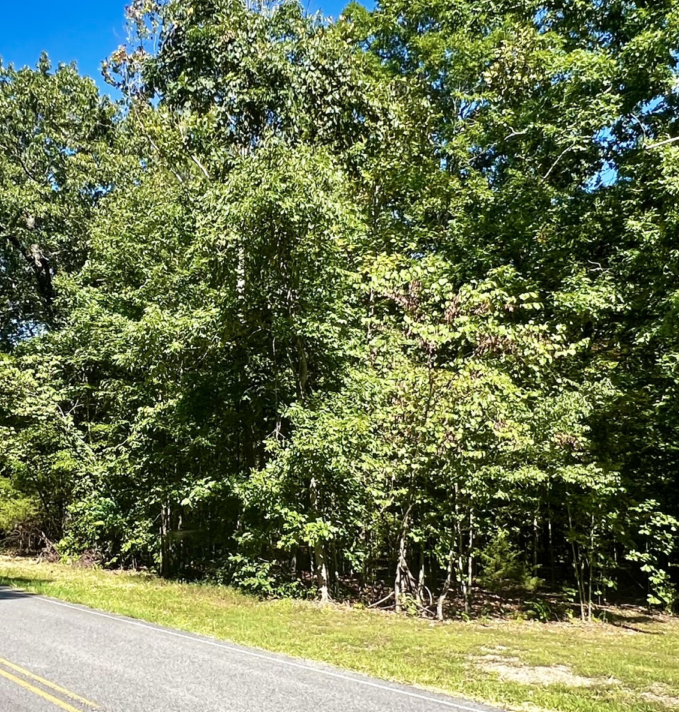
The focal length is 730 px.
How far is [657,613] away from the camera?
52.2ft

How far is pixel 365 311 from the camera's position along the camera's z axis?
16.4 meters

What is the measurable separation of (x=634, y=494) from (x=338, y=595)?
6949 millimetres

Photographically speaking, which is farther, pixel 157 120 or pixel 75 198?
pixel 75 198

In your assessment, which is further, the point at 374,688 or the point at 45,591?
the point at 45,591

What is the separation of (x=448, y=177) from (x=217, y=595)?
11.7 metres

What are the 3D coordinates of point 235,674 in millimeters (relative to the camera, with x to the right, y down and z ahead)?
(-1089, 3376, 7702)

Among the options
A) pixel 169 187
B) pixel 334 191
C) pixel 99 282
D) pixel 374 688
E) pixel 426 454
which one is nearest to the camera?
pixel 374 688

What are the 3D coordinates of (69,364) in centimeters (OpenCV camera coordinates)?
(-819, 30, 2295)

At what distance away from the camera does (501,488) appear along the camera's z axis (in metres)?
13.5

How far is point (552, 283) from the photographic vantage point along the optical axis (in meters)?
17.5

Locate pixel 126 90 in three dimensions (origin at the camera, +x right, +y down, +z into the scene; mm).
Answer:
(-7134, -8974, 25592)

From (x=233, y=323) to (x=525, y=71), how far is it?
909 cm

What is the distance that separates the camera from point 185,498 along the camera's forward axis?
17.0 metres

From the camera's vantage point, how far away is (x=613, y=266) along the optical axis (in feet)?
54.4

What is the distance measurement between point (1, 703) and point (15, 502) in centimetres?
1820

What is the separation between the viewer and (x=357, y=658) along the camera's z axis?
8.88 metres

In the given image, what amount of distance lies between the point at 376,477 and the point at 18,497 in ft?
48.0

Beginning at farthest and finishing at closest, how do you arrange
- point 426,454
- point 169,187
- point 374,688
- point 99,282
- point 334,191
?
point 99,282 → point 169,187 → point 334,191 → point 426,454 → point 374,688

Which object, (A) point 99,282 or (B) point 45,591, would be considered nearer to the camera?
(B) point 45,591

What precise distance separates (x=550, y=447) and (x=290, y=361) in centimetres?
659

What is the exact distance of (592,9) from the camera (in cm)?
1563

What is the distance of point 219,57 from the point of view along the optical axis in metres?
21.4
